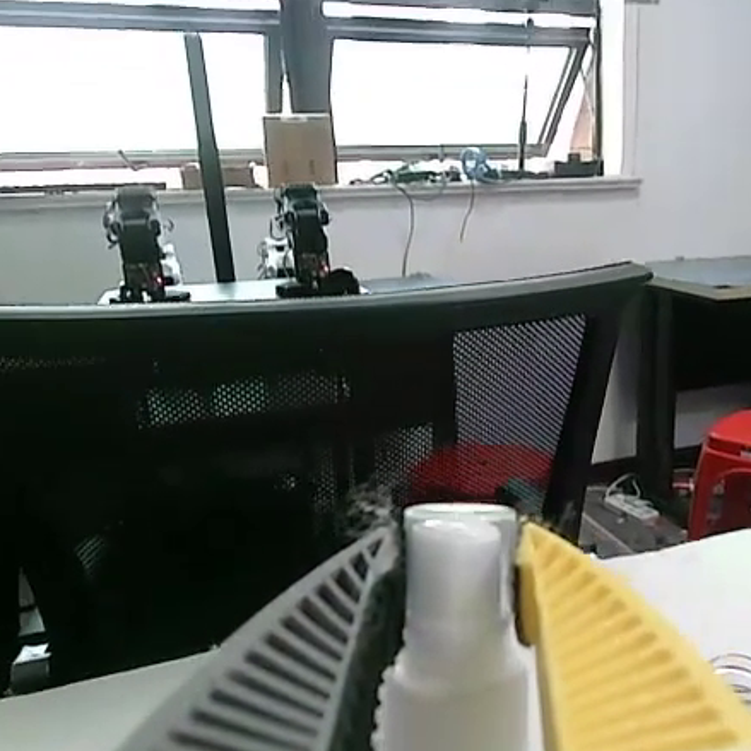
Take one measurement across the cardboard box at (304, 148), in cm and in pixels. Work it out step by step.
Physical span ≈ 15.2 cm
Opposite edges: (265, 151), (333, 147)
Span in pixels = √((333 - 265)² + (151 - 147)²) = 68 px
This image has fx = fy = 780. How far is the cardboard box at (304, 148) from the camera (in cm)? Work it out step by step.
Depth = focal length × physical span / span in pixels = 780 × 15.2 / 68 = 174.4 cm
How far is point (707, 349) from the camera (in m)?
2.078
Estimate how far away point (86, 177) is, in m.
1.842
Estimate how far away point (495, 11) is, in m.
1.930
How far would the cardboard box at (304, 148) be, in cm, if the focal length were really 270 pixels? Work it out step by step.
Depth = focal length × physical span / span in pixels = 270 × 15.2 / 68 = 60.4 cm
